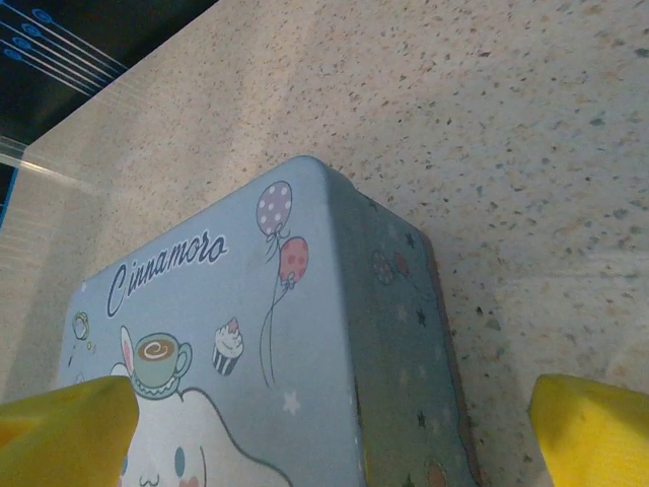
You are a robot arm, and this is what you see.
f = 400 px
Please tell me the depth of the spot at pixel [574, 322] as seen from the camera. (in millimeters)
129 millimeters or so.
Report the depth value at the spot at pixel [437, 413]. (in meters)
It's roughly 0.123 meters from the lens.
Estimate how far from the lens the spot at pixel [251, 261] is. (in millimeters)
That's 120 millimeters.
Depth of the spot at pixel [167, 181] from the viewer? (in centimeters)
Close to 33.2 centimeters.
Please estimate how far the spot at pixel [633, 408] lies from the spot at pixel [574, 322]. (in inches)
Somewhere around 2.5 inches.
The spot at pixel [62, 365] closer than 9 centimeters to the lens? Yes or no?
no
